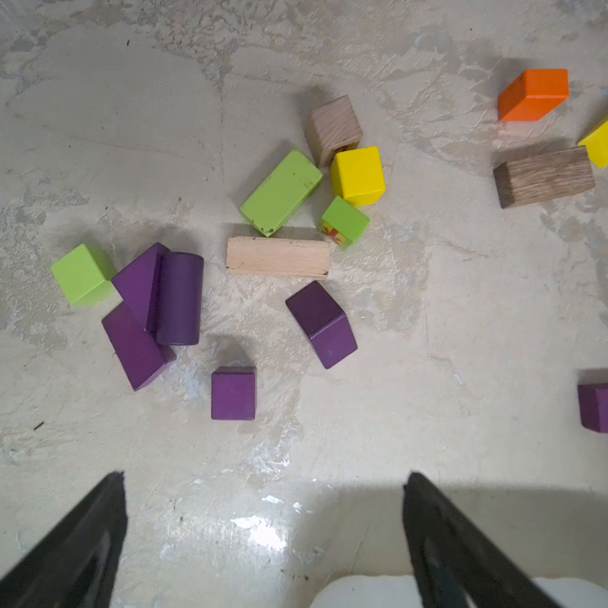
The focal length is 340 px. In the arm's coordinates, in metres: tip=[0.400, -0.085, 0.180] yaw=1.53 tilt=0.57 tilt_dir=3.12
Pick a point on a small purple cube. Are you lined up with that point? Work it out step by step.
Small purple cube: pixel (233, 381)
Going straight down, the gripper lands at: (269, 391)
Error right in the picture ≈ -0.023 m
Error up in the picture ≈ 0.011 m
Picture right, in the arm's axes = (cos(yaw), sin(yaw)) = (cos(1.53), sin(1.53)) = (0.041, 0.999)
Picture up, in the arm's axes = (-sin(yaw), cos(yaw)) = (-0.999, 0.041)
Move = error right * picture right + error up * picture up = -0.023 * (0.041, 0.999) + 0.011 * (-0.999, 0.041) = (-0.012, -0.023) m
New position = tip + move = (0.400, -0.085) + (-0.012, -0.023) = (0.388, -0.108) m
Distance to move = sqrt((-0.012)^2 + (-0.023)^2) = 0.026 m
Lined up (within 0.02 m)? 0.026 >= 0.02, so no
